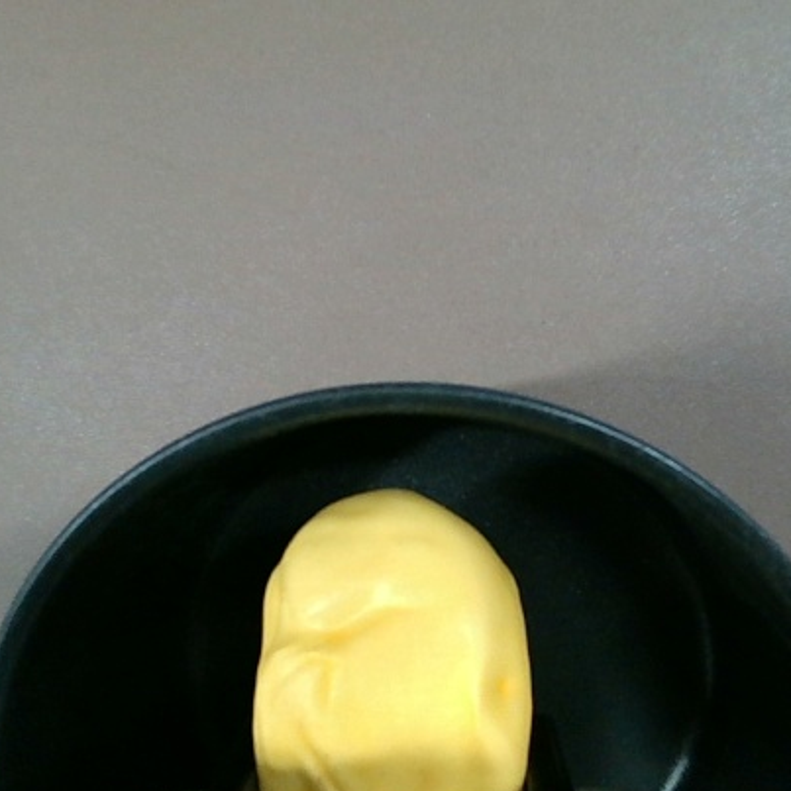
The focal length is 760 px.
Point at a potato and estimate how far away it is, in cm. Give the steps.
Pixel: (389, 627)
Edges: (254, 715), (530, 715)
Size in the image = 530 - 254 = 276 px
True size ≈ 4.4 cm
Distance from the camera = focal length × true size / size in the image = 760 × 4.4 / 276 = 12.1 cm
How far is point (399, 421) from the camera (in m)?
0.173
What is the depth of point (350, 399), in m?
0.110
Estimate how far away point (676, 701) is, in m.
0.196
